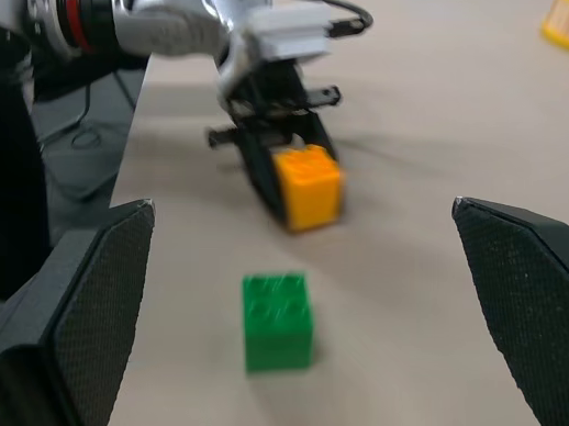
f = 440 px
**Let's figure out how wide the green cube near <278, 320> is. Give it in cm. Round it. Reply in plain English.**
The width of the green cube near <278, 320> is 3 cm.

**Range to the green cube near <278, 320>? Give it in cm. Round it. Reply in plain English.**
The green cube near <278, 320> is at a depth of 18 cm.

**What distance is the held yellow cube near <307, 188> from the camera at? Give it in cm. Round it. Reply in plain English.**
The z-distance from the camera to the held yellow cube near <307, 188> is 25 cm.

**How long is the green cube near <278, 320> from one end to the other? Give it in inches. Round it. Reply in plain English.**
Measured end to end, the green cube near <278, 320> is approximately 2 in.

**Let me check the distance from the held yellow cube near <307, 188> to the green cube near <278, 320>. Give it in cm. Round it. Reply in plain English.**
The estimated distance from the green cube near <278, 320> to the held yellow cube near <307, 188> is 9 cm.

